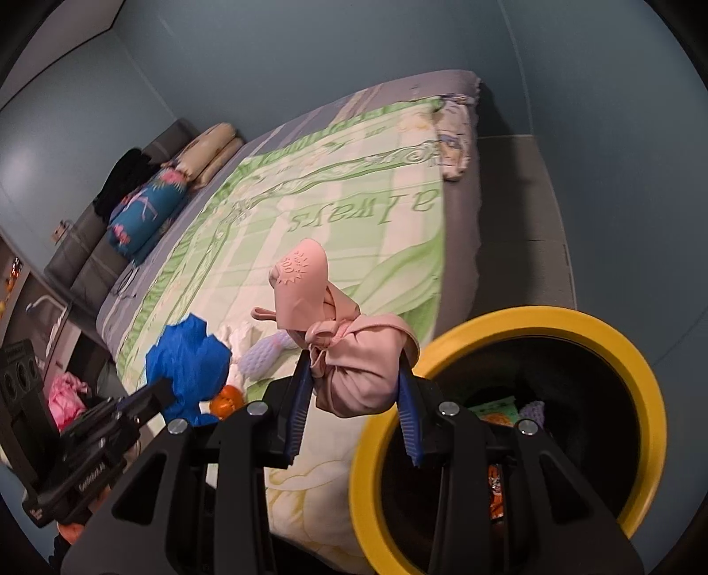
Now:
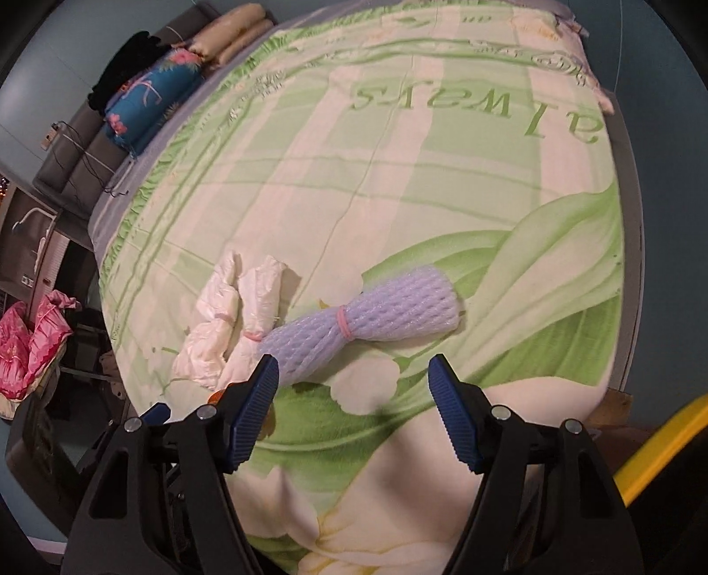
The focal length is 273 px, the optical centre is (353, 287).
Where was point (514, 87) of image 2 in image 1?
[381, 191]
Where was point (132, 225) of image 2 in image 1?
[146, 320]
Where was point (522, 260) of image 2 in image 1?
[365, 296]
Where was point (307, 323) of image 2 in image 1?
[260, 343]
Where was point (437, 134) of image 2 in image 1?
[330, 240]
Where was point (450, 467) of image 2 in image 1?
hidden
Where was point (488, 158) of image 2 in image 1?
[354, 247]
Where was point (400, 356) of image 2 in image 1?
hidden
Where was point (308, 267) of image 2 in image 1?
[265, 325]
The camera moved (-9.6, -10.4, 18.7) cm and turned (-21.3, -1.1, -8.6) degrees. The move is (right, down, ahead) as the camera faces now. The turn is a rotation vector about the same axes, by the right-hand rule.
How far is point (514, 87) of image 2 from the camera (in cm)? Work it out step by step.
In image 1: (381, 191)
Lens distortion: too large to triangulate
Depth ≈ 22.5 cm
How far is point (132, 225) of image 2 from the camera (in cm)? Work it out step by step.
In image 1: (146, 320)
Lens distortion: too large to triangulate
Depth ≈ 56.7 cm
